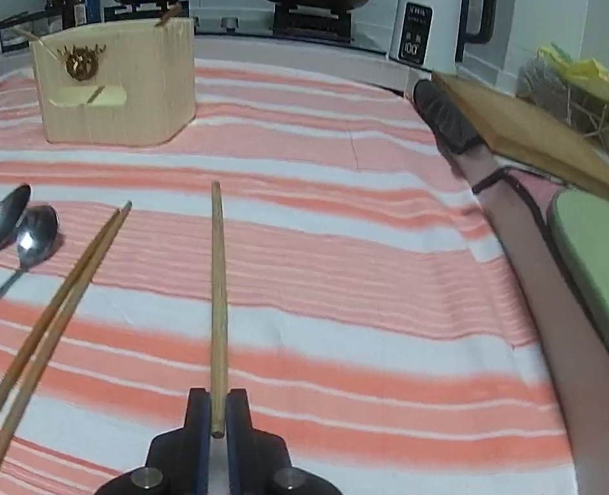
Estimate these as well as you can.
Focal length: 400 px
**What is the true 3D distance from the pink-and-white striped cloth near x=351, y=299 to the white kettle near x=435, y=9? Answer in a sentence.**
The distance of the pink-and-white striped cloth near x=351, y=299 from the white kettle near x=435, y=9 is about 62.5 cm.

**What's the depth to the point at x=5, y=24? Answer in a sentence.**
The distance between the lens and the point at x=5, y=24 is 67.9 cm.

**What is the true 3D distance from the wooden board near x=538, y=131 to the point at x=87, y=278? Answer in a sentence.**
The point at x=87, y=278 lies at a distance from the wooden board near x=538, y=131 of about 46.3 cm.

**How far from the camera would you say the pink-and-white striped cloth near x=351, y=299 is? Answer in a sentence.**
The z-distance from the camera to the pink-and-white striped cloth near x=351, y=299 is 23.3 cm.

